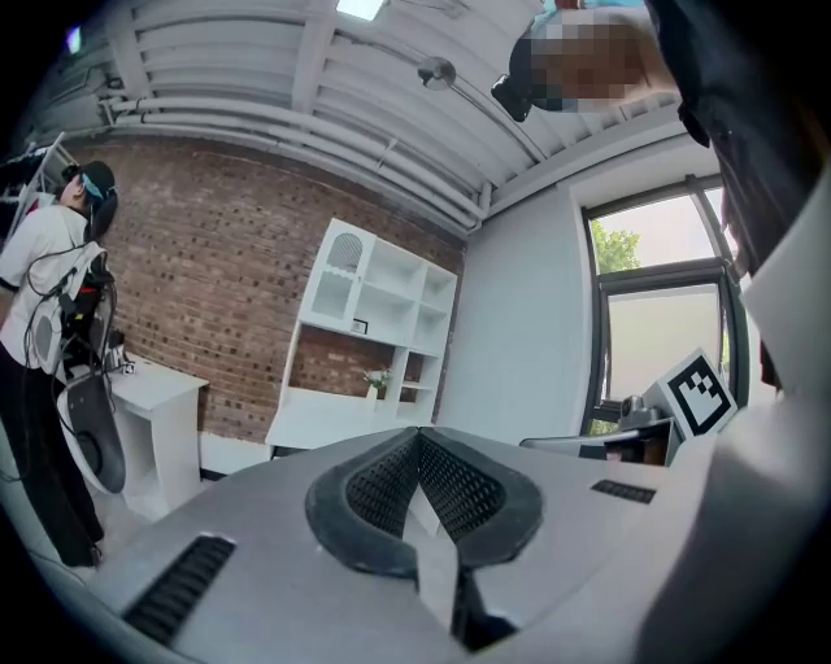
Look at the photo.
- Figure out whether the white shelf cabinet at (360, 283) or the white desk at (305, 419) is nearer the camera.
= white desk
